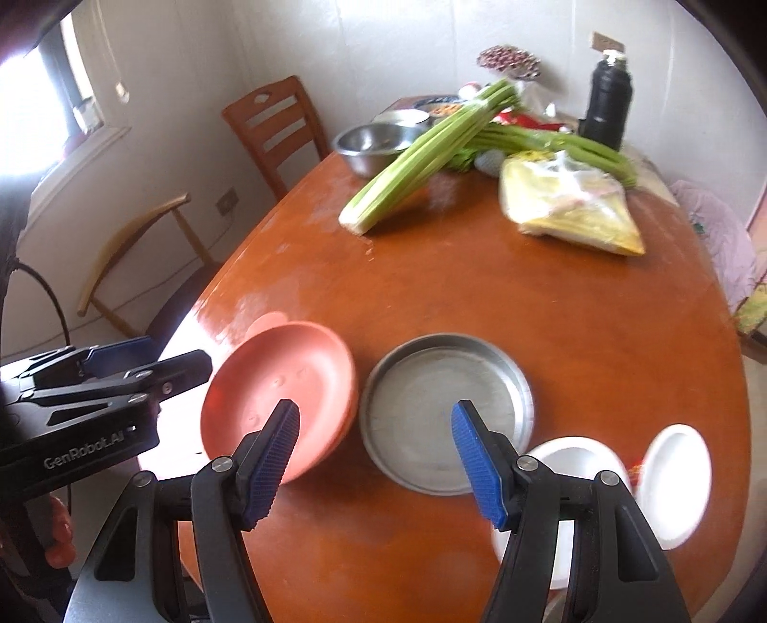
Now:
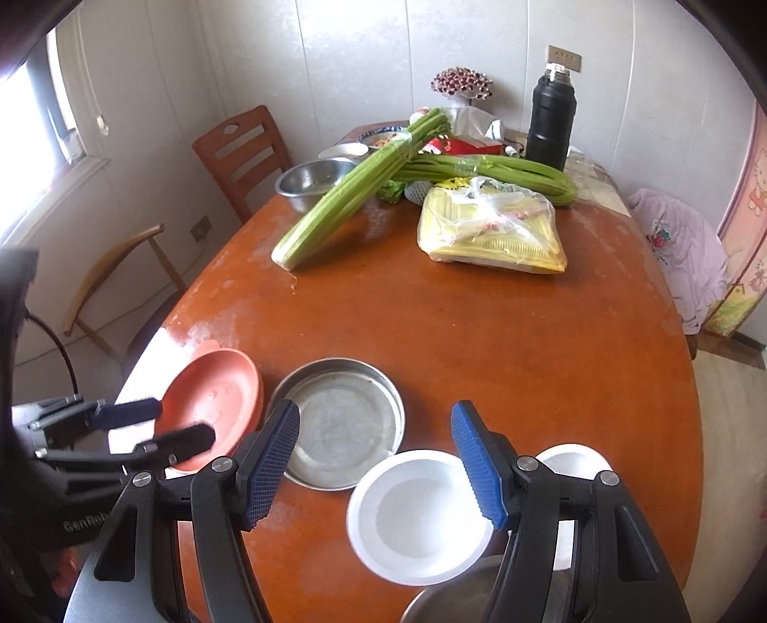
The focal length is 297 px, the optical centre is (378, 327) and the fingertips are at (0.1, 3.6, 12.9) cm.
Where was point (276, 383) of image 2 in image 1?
[372, 363]
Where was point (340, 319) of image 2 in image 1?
[431, 290]
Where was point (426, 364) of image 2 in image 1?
[534, 342]
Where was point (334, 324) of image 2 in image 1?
[427, 295]
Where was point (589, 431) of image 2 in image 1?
[675, 419]
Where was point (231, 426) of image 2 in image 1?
[312, 418]
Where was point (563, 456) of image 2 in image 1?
[676, 438]
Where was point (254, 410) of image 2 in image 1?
[350, 398]
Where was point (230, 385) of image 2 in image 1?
[304, 368]
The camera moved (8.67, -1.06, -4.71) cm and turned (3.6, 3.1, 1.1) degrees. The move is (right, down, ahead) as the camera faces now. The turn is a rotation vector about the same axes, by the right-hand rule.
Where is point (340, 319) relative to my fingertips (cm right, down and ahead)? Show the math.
In image 1: (431, 290)
Lens distortion: small
With the camera's turn undone = (431, 290) rotated by (-3.6, -3.1, -1.1) degrees = (414, 308)
Shift in x = 414 - 340 = 74 px
Pixels from centre = 414 - 378 = 36 px
Depth = (focal length * move right - pixels from centre * move ahead) / shift = (297 * 8.67 - 36 * (-4.71)) / 74 = (2574.99 - (-169.56)) / 74 = 2744.55 / 74 = 37.1 cm
Right of the camera = (x - centre x) * depth / focal length = (340 - 378) * 37.1 / 297 = -4.7 cm
Down from the camera = (y - centre y) * depth / focal length = (319 - 327) * 37.1 / 297 = -1.0 cm
Offset = (right, down, depth) - fingertips = (-4.7, -1.0, 37.1) - (0.1, 3.6, 12.9) = (-4.8, -4.6, 24.2) cm
Would closing now pinch that exact spot? no
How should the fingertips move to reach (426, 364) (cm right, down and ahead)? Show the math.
In image 1: (534, 342)
Lens distortion: too large to triangulate
Estimated depth ~ 31.6 cm
Right of the camera = (x - centre x) * depth / focal length = (426 - 378) * 31.6 / 297 = 5.1 cm
Down from the camera = (y - centre y) * depth / focal length = (364 - 327) * 31.6 / 297 = 3.9 cm
Offset = (right, down, depth) - fingertips = (5.1, 3.9, 31.6) - (0.1, 3.6, 12.9) = (5.0, 0.3, 18.7) cm
Would closing now pinch that exact spot? no
